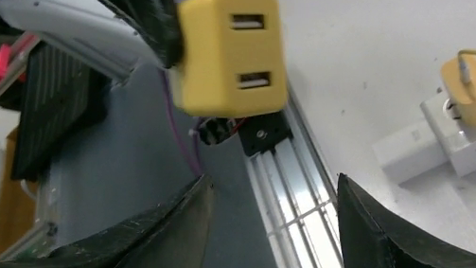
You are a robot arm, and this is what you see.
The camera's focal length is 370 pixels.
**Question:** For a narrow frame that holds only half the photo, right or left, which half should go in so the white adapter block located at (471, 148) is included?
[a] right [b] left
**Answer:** a

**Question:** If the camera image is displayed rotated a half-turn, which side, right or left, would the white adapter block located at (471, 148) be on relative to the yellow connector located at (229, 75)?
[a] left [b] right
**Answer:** a

